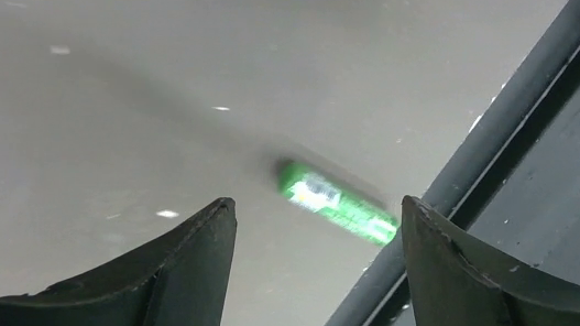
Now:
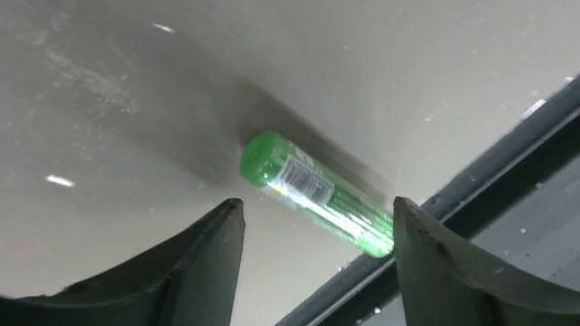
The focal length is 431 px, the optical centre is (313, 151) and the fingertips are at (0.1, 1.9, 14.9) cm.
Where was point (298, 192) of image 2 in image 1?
[314, 198]
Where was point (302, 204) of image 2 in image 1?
[318, 207]
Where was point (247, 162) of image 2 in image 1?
[280, 185]
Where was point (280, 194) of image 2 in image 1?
[302, 201]
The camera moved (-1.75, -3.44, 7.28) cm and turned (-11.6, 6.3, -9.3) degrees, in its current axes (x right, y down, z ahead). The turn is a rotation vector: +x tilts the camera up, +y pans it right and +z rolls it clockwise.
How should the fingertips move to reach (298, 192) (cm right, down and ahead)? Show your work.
Match in image 1: (314, 198)
Lens distortion: small
With the camera's turn undone = (314, 198) rotated by (11.6, -6.3, 9.3) degrees = (266, 106)
Disparity in y = 106 - 192 = -86 px
Pixels from centre = 106 - 151 = -45 px
Depth = (focal length * move down - pixels from centre * move ahead) / disparity = (431 * (-3.44) - (-45) * 7.28) / (-86) = (-1482.64 - (-327.6)) / (-86) = -1155.04 / (-86) = 13.4 cm
Right of the camera = (x - centre x) * depth / focal length = (298 - 313) * 13.4 / 431 = -0.5 cm
Down from the camera = (y - centre y) * depth / focal length = (192 - 151) * 13.4 / 431 = 1.3 cm
From the fingertips = (right, down, depth) - fingertips = (-0.5, 1.3, 13.4) - (0.1, 1.9, 14.9) = (-0.6, -0.6, -1.5) cm
Between the fingers? maybe
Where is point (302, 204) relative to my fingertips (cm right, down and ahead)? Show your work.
Match in image 1: (318, 207)
Lens distortion: small
With the camera's turn undone = (318, 207) rotated by (11.6, -6.3, 9.3) degrees = (269, 116)
Disparity in y = 116 - 204 = -88 px
Pixels from centre = 116 - 151 = -35 px
Depth = (focal length * move down - pixels from centre * move ahead) / disparity = (431 * (-3.44) - (-35) * 7.28) / (-88) = (-1482.64 - (-254.8)) / (-88) = -1227.84 / (-88) = 14.0 cm
Right of the camera = (x - centre x) * depth / focal length = (302 - 313) * 14.0 / 431 = -0.4 cm
Down from the camera = (y - centre y) * depth / focal length = (204 - 151) * 14.0 / 431 = 1.7 cm
From the fingertips = (right, down, depth) - fingertips = (-0.4, 1.7, 14.0) - (0.1, 1.9, 14.9) = (-0.5, -0.2, -0.9) cm
Between the fingers? yes
